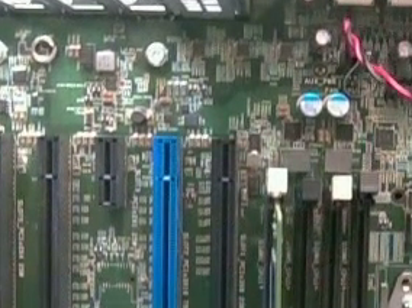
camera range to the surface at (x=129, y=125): 21 centimetres.
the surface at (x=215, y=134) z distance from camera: 21 centimetres.
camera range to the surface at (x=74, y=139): 22 centimetres.
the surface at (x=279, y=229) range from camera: 18 centimetres.
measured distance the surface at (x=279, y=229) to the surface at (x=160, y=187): 5 centimetres.
